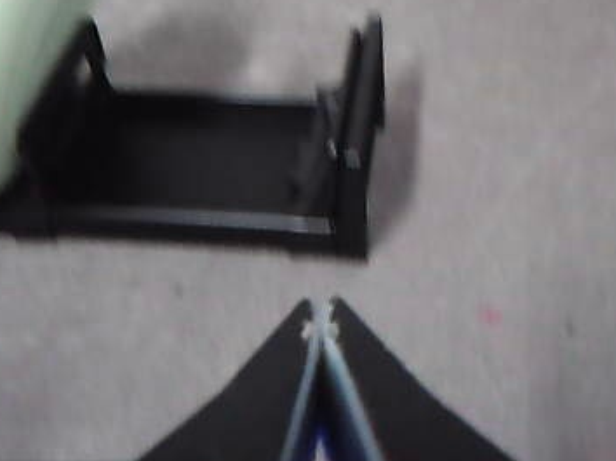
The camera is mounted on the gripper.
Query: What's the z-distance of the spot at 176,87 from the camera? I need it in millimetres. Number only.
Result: 522
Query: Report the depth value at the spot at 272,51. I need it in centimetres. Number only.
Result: 53.8
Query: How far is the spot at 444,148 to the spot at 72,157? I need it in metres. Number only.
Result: 0.220
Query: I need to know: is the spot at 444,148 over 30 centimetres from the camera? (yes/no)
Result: yes
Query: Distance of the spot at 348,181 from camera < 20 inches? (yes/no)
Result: yes
